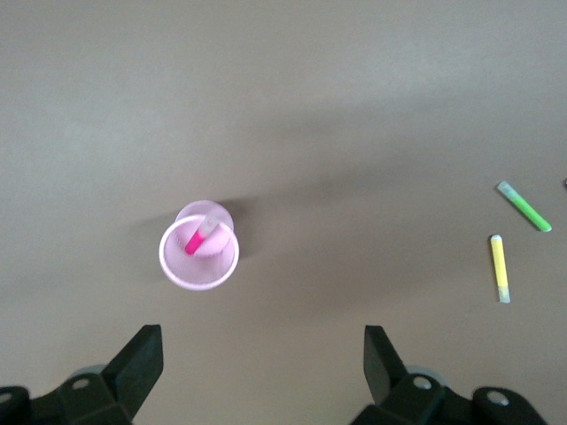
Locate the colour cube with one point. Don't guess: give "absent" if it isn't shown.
absent

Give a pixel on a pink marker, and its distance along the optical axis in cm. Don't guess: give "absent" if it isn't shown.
(201, 237), 41cm

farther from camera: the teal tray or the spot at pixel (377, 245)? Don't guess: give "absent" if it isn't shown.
absent

